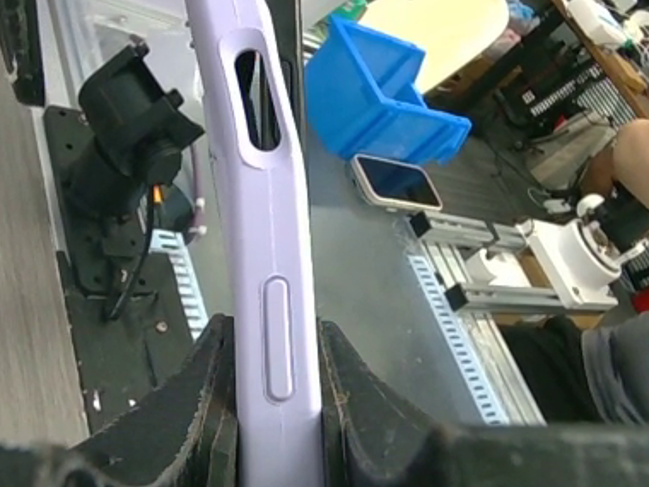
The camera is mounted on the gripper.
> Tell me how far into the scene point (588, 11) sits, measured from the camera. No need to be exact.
The camera is 272cm from point (588, 11).
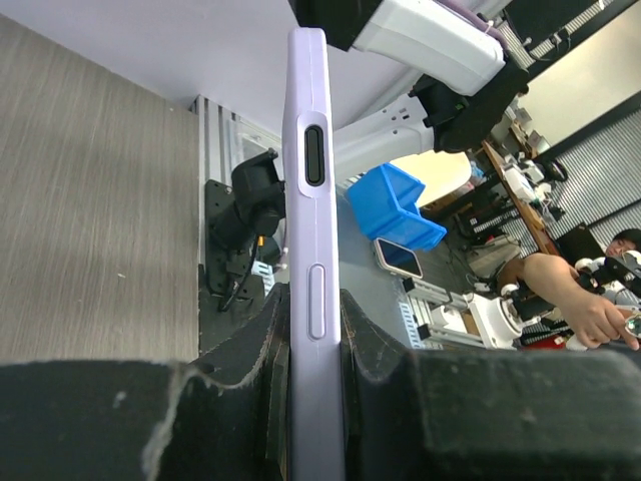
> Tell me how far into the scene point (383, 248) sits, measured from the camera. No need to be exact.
The camera is 87cm from point (383, 248).
